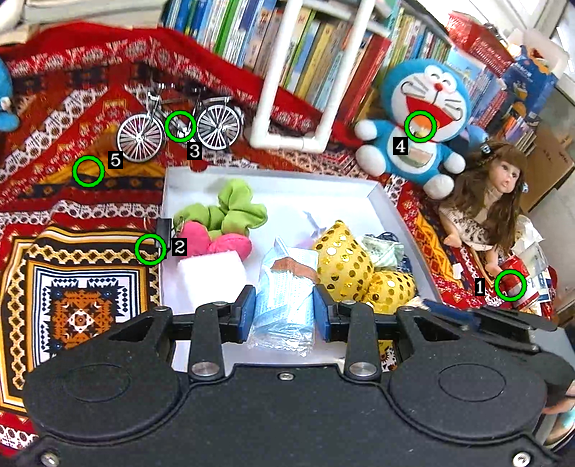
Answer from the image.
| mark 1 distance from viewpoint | 15.4 inches |
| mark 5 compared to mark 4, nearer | mark 5 |
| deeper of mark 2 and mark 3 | mark 3 |
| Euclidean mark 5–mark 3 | 5.5 inches |
